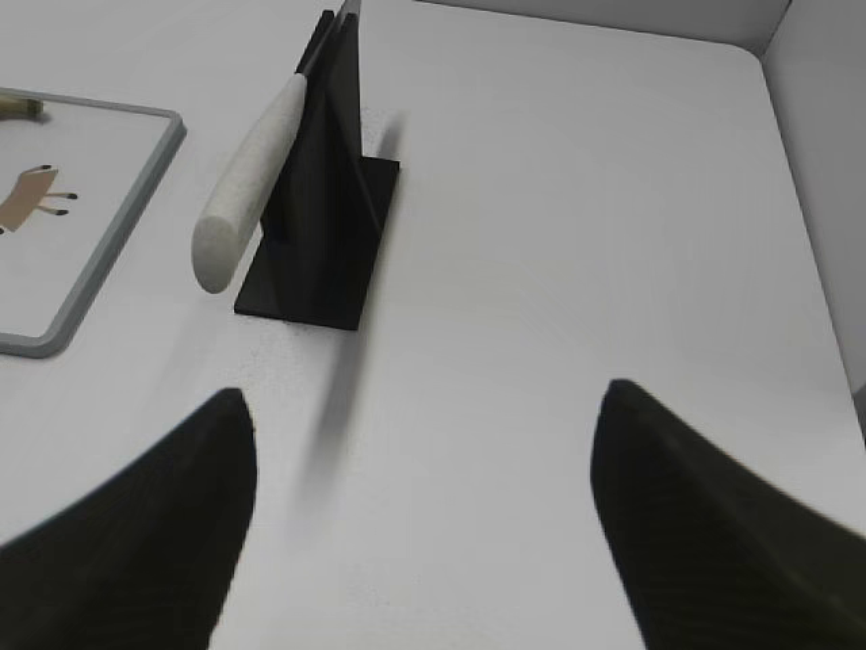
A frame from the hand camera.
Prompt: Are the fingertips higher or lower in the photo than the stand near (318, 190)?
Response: lower

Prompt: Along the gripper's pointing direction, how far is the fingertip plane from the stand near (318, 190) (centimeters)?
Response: 27.6 cm

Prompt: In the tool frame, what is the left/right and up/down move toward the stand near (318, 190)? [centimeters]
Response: left by 5.8 cm, down by 2.7 cm

